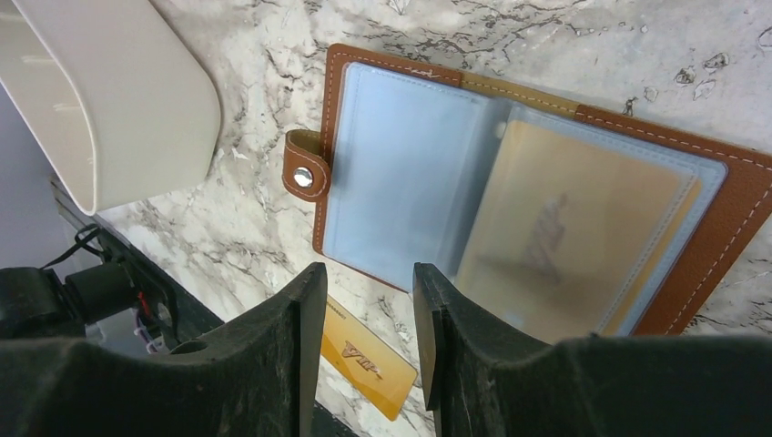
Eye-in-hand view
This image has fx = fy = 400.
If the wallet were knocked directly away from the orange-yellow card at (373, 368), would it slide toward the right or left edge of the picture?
Right
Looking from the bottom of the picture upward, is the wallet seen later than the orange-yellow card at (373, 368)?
Yes
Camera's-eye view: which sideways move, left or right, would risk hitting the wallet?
Right
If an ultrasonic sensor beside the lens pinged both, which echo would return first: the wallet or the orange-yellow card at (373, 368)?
The wallet
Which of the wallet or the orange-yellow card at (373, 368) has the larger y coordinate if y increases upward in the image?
The wallet
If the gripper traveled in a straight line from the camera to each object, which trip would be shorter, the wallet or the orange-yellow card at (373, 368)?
The wallet
